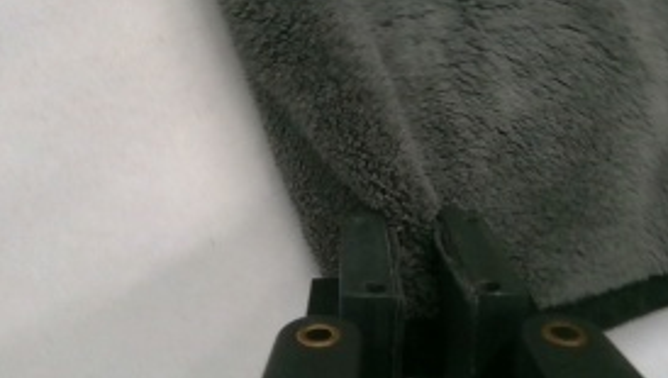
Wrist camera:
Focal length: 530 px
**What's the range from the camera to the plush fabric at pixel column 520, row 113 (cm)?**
about 14.0 centimeters

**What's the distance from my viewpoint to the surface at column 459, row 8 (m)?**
about 0.153 meters

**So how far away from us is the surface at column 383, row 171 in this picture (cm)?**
about 11.1 centimeters

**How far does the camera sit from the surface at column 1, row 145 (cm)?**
about 11.8 centimeters

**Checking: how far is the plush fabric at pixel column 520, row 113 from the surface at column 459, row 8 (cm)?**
about 3.7 centimeters

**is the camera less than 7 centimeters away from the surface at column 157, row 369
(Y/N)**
N

